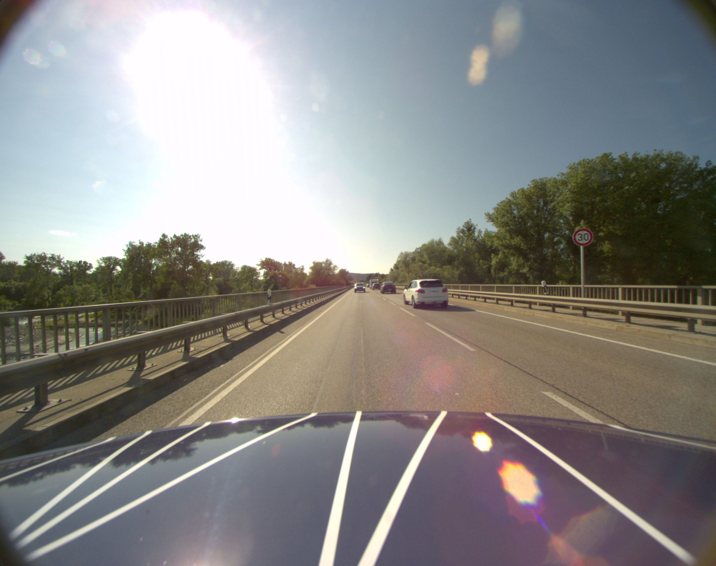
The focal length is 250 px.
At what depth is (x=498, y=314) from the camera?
38.6 ft

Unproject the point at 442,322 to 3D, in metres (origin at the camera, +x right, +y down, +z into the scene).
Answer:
(3.33, 1.47, 10.04)

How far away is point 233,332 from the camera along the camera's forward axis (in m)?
8.15

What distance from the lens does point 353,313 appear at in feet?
45.1

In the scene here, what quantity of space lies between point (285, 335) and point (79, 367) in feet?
18.3

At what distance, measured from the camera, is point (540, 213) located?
212 feet

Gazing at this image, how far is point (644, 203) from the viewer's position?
176 ft

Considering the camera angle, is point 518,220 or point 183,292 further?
point 183,292

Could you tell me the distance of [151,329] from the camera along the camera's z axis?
589 cm

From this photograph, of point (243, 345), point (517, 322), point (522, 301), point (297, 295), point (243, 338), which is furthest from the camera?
point (297, 295)

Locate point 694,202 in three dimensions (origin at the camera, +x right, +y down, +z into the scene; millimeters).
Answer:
(58556, -14532, 43957)

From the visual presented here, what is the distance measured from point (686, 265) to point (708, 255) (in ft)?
12.3

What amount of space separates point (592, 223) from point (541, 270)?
17.5 metres

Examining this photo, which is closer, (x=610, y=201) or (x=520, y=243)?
(x=610, y=201)

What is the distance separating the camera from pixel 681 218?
150 feet

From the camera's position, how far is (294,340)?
768 centimetres

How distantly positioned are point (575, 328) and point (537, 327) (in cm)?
103

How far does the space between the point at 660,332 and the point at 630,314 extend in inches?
28.7

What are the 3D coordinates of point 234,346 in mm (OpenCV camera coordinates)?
(-3227, 1560, 6518)

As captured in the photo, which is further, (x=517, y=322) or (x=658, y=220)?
(x=658, y=220)

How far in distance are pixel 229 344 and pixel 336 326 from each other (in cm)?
407

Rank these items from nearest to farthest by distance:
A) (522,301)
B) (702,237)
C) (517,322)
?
(517,322) < (522,301) < (702,237)

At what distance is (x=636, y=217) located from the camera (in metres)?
46.0
